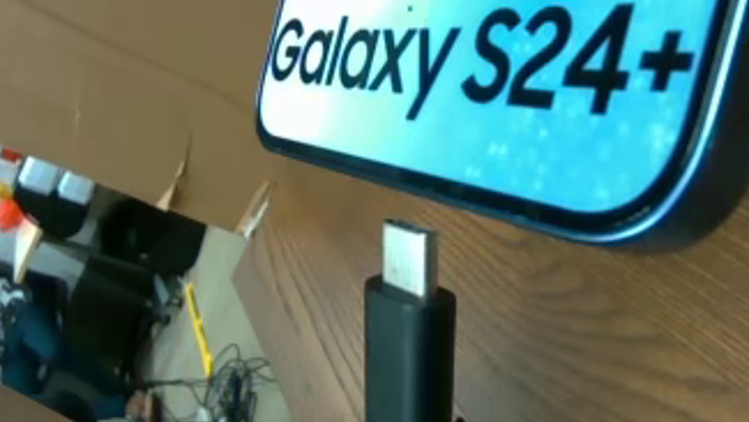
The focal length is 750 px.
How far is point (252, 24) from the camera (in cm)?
84.6
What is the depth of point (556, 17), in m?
0.064
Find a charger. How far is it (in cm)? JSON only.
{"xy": [409, 347], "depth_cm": 8.5}
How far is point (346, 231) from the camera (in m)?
0.724
